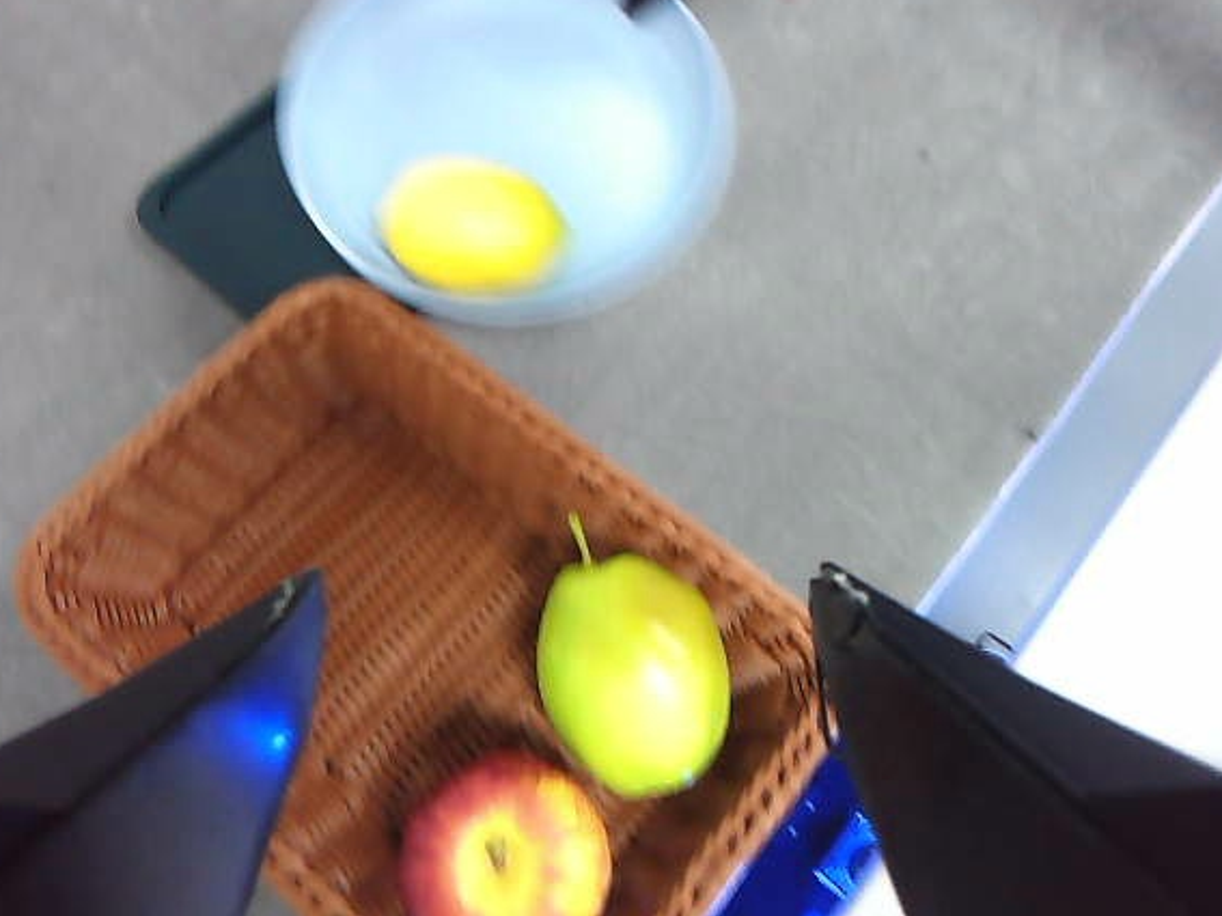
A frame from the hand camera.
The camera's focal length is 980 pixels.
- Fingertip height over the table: 309 mm.
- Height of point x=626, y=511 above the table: 60 mm.
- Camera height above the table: 441 mm.
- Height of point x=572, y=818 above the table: 59 mm.
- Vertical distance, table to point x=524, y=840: 63 mm.
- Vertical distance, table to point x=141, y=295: 0 mm.
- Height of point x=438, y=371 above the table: 62 mm.
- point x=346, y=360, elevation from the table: 33 mm.
